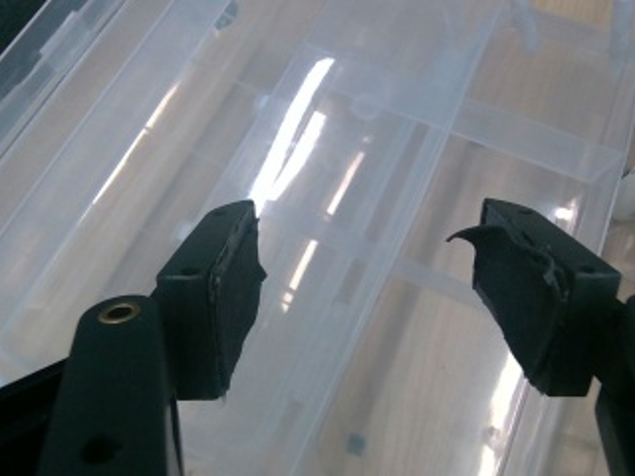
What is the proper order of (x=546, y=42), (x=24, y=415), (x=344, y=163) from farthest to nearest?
(x=546, y=42), (x=344, y=163), (x=24, y=415)

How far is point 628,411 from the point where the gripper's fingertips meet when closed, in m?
0.061

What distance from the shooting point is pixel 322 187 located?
35.0 cm

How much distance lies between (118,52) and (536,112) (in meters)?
0.384

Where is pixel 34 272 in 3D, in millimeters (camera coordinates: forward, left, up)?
(345, 221, -27)

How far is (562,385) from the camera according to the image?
0.081 meters

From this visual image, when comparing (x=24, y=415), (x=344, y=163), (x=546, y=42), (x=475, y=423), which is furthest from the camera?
(x=546, y=42)

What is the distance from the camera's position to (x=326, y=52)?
1.291 ft

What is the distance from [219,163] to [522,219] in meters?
0.304

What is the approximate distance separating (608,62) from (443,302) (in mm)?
268

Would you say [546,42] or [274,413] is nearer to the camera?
[274,413]

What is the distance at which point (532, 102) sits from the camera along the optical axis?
361 millimetres

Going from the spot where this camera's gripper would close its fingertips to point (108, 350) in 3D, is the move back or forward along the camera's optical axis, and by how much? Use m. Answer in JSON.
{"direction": "back", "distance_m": 0.047}

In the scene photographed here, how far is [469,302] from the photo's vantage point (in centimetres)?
31.1

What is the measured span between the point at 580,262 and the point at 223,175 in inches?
12.43

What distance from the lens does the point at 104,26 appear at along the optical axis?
1.396 feet

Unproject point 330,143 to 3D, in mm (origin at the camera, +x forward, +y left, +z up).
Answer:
(362, -11, 79)

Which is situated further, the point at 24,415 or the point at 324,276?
the point at 324,276

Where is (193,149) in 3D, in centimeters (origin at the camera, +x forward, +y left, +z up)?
(37.0, 10.5, 7.5)

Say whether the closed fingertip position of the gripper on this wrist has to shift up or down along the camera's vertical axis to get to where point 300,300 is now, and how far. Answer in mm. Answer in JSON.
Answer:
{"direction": "down", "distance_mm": 39}

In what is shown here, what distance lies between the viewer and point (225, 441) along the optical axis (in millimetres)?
295

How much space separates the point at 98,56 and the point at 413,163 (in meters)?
0.311

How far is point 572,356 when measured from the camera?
0.256ft

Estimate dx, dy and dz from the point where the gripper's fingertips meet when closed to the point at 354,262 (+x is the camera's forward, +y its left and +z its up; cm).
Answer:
(21.4, -1.3, -1.1)

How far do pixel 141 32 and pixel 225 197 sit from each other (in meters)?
0.199

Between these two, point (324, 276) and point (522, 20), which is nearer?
point (324, 276)

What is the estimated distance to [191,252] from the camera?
86 millimetres
